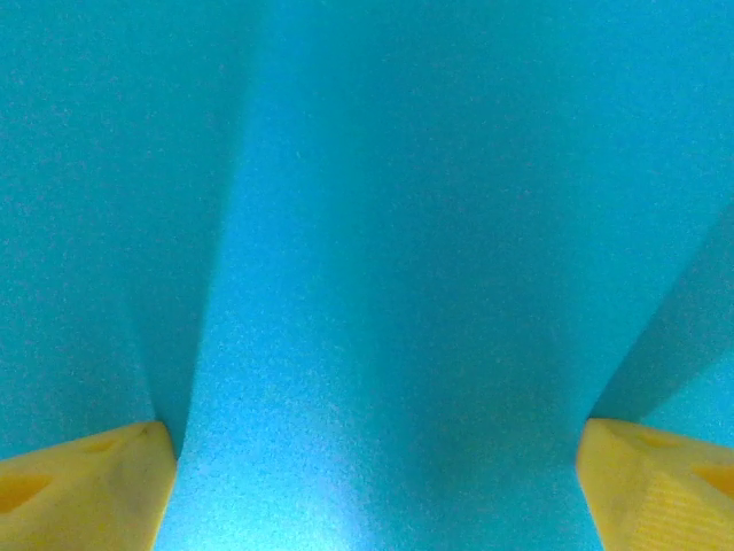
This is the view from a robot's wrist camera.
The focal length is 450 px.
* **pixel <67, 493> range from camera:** 64 mm
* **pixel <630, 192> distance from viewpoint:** 73 mm
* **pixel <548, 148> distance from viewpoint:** 71 mm
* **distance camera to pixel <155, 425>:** 88 mm
